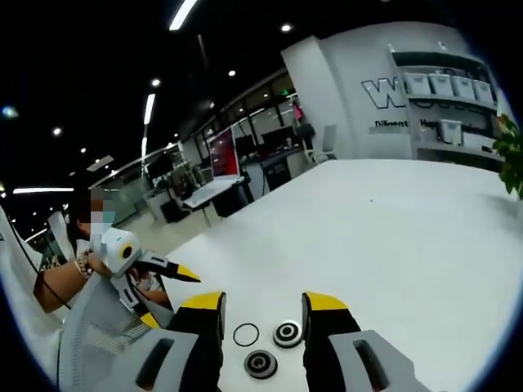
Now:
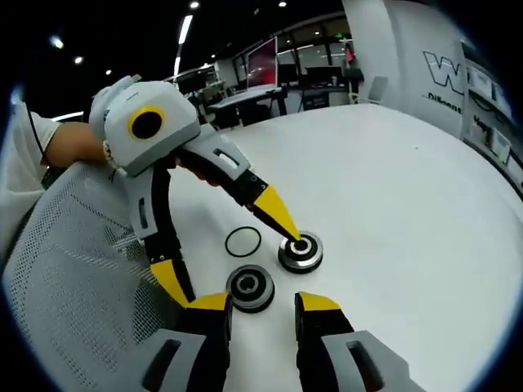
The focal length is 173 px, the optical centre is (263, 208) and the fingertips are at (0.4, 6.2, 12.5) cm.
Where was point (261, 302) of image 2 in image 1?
[269, 372]
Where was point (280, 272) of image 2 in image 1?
[278, 350]
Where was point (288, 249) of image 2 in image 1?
[279, 334]
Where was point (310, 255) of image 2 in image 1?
[295, 335]
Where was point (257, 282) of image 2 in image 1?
[264, 360]
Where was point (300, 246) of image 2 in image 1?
[286, 331]
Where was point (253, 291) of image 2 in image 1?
[263, 366]
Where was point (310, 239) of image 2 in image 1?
[292, 325]
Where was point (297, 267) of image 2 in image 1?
[289, 344]
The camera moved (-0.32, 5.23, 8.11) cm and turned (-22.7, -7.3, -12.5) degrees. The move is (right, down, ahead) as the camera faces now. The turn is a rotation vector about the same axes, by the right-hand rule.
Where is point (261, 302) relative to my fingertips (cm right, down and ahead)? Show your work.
Match in image 1: (269, 372)
Lens distortion: too large to triangulate
Depth ≈ 12.8 cm
Right of the camera ≈ -0.2 cm
Down from the camera ≈ 7.7 cm
From the fingertips = (right, down, depth) − fingertips = (-0.2, 7.7, 12.8) − (0.4, 6.2, 12.5) = (-0.6, 1.5, 0.3) cm
Would the fingertips close on that exact spot? maybe
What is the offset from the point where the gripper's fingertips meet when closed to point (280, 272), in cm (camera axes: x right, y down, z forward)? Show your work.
Match in image 1: (278, 350)
Lens distortion: too large to triangulate
Depth ≈ 16.2 cm
Right of the camera ≈ 1.7 cm
Down from the camera ≈ 6.3 cm
From the fingertips = (right, down, depth) − fingertips = (1.7, 6.3, 16.2) − (0.4, 6.2, 12.5) = (1.3, 0.1, 3.7) cm
Would the fingertips close on that exact spot? no
